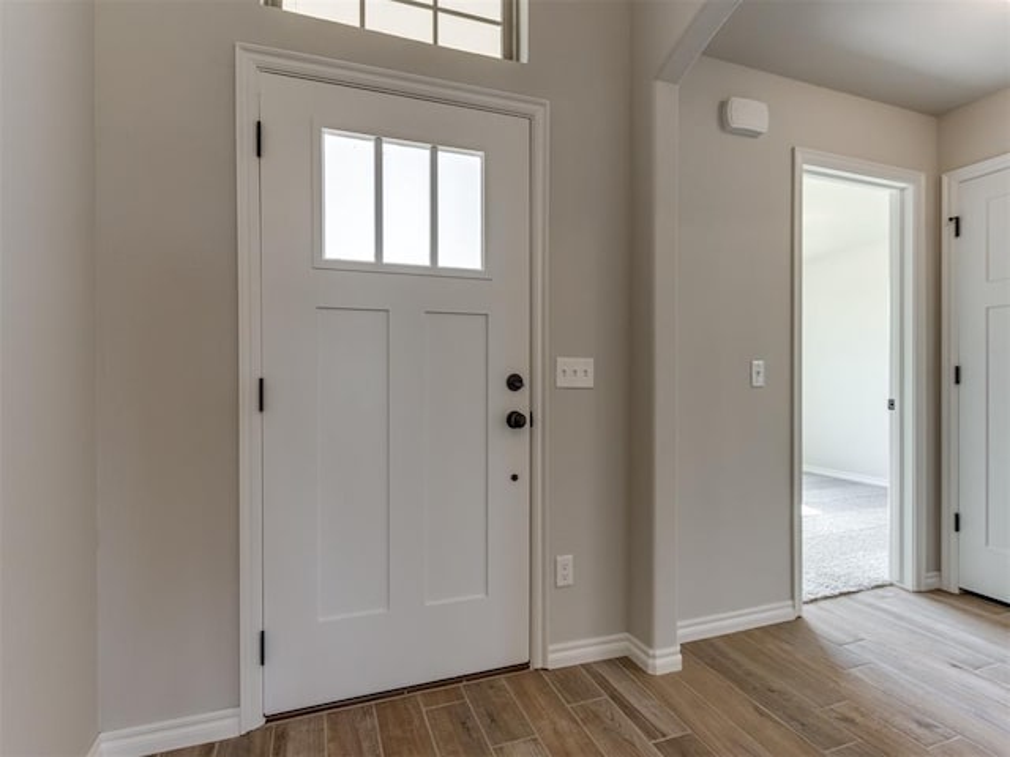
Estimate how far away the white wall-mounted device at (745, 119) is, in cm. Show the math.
Opposite edges: (721, 116), (769, 116)
Actual size ~ 20.8 cm
Apparent size = 769 - 721 = 48 px
Focal length ~ 520 px
Distance from the camera = focal length * actual size / apparent size = 520 * 20.8 / 48 = 225.3 cm
